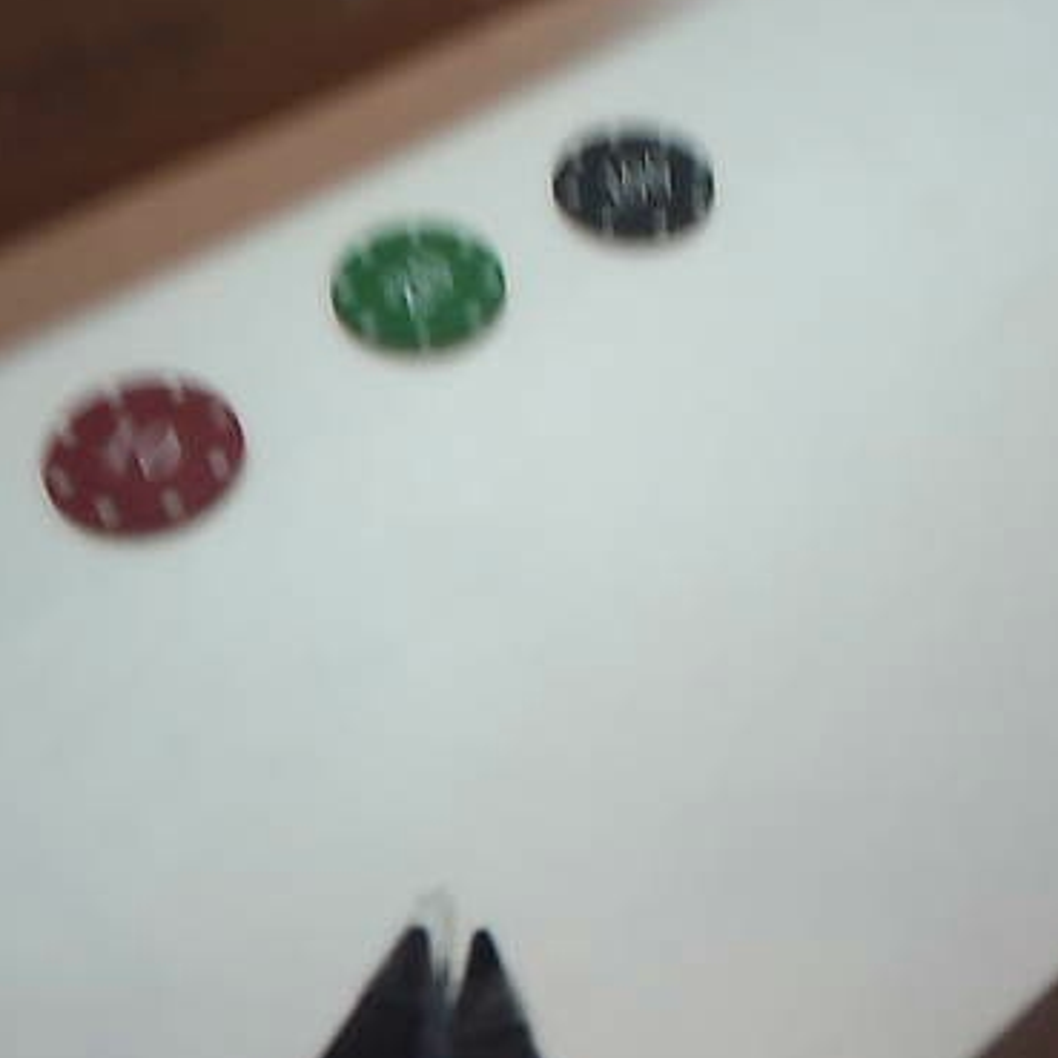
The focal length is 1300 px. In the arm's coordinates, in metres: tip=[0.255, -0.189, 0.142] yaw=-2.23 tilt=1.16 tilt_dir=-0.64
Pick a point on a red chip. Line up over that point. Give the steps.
Red chip: pixel (144, 454)
Spot straight below the gripper: below the picture
Offset right in the picture ≈ -0.080 m
Offset up in the picture ≈ 0.131 m
Picture right, in the arm's axes = (cos(yaw), sin(yaw)) = (cos(-2.23), sin(-2.23)) = (-0.612, -0.790)
Picture up, in the arm's axes = (-sin(yaw), cos(yaw)) = (0.790, -0.612)
Move = offset right · picture right + offset up · picture up = -0.080 · (-0.612, -0.790) + 0.131 · (0.790, -0.612) = (0.152, -0.017) m
New position = tip + move = (0.255, -0.189) + (0.152, -0.017) = (0.407, -0.206) m
Distance to move = √(0.152² + (-0.017)²) = 0.153 m
Already lined up (within 0.02 m)? 0.153 ≥ 0.02, so no
